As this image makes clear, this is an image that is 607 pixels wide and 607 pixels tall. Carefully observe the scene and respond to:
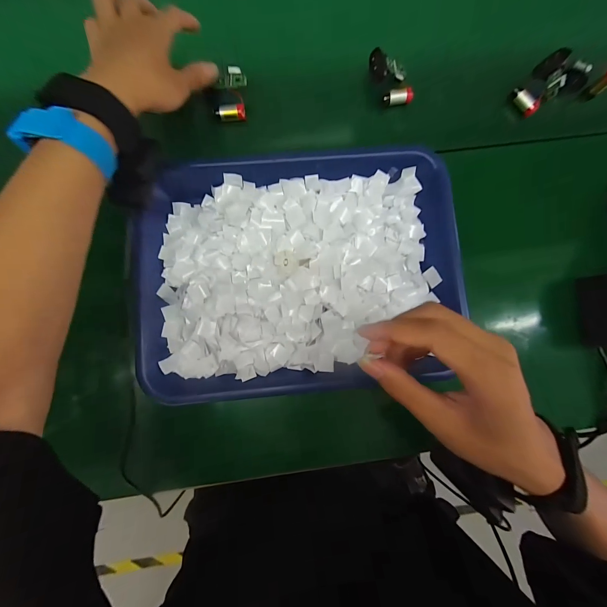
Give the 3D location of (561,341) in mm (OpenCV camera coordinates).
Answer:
(326, 48, 353)

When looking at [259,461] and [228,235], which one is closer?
[228,235]

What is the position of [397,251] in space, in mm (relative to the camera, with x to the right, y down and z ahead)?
(106, -59, 317)

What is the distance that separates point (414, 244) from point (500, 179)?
1.059ft

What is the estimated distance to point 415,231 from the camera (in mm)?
321

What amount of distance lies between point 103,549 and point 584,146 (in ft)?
2.553

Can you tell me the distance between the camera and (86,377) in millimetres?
396

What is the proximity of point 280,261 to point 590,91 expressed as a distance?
0.444m

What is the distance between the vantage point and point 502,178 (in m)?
0.493

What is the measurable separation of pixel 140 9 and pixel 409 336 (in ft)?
1.280

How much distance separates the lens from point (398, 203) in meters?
0.325

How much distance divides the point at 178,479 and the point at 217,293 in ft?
1.079

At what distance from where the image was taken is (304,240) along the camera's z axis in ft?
1.019

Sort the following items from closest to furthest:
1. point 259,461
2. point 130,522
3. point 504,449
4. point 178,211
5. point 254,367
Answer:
1. point 504,449
2. point 254,367
3. point 178,211
4. point 130,522
5. point 259,461

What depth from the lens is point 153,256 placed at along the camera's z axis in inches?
11.56

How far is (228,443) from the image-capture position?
1.649 feet

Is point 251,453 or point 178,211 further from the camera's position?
point 251,453

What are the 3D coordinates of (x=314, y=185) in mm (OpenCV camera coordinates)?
(13, -135, 321)

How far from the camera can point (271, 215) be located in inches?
12.32

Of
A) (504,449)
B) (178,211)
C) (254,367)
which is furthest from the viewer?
(178,211)

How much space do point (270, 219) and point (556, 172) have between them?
1.403 ft

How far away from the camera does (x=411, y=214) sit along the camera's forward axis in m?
0.320

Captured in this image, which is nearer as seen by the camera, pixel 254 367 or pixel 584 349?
pixel 254 367
